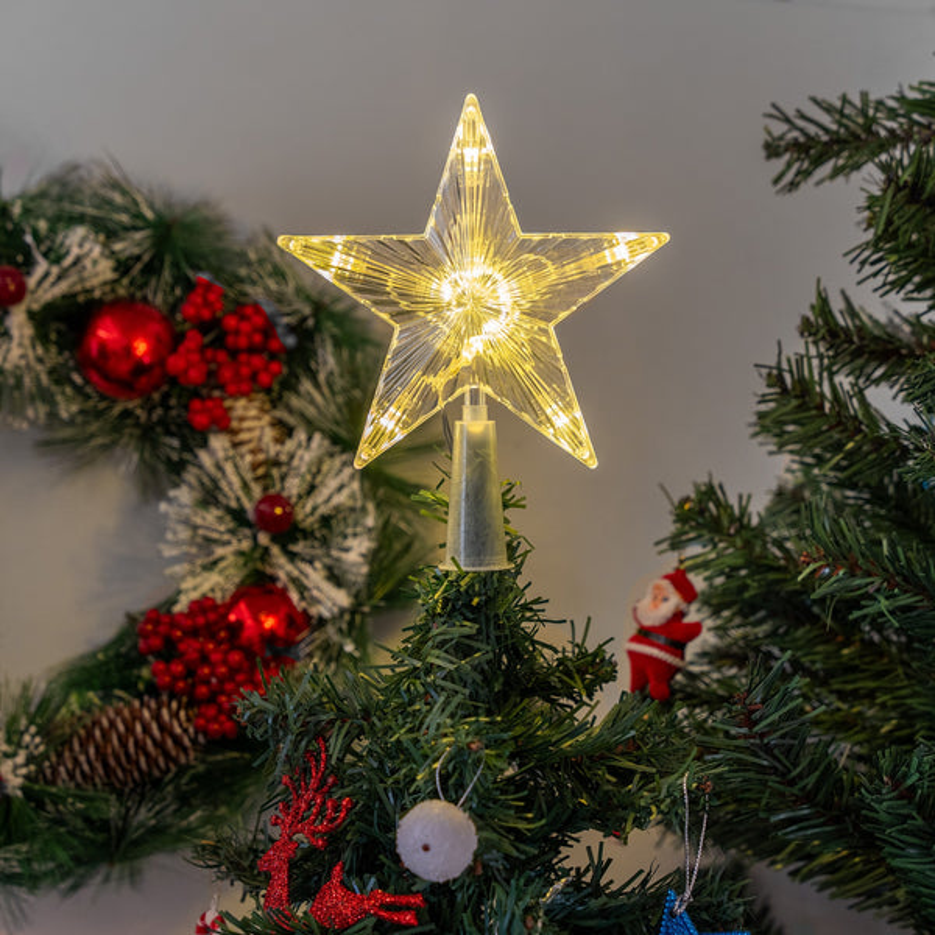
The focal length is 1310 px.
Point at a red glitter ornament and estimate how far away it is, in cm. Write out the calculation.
Position in the image: (315, 831)
Edges: (282, 778), (362, 918)
Span in pixels = √((362 − 282)² + (918 − 778)²) = 161 px
Real span ≈ 5.6 cm
Depth = focal length × real span ÷ span in pixels = 1310 × 5.6 ÷ 161 = 45.6 cm
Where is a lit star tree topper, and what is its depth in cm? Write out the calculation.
Position in the image: (472, 301)
Edges: (466, 98), (585, 463)
Span in pixels = √((585 − 466)² + (463 − 98)²) = 384 px
Real span ≈ 14.9 cm
Depth = focal length × real span ÷ span in pixels = 1310 × 14.9 ÷ 384 = 50.8 cm
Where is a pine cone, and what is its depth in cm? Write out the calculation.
Position in the image: (125, 745)
Edges: (41, 775), (192, 723)
Span in pixels = √((192 − 41)² + (775 − 723)²) = 160 px
Real span ≈ 8.0 cm
Depth = focal length × real span ÷ span in pixels = 1310 × 8.0 ÷ 160 = 65.5 cm
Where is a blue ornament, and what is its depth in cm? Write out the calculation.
Position in the image: (683, 921)
Edges: (663, 913), (748, 934)
Span in pixels = √((748 − 663)² + (934 − 913)²) = 88 px
Real span ≈ 3.1 cm
Depth = focal length × real span ÷ span in pixels = 1310 × 3.1 ÷ 88 = 46.1 cm
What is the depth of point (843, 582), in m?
0.513
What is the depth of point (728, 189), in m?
0.773
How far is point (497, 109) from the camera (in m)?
0.742
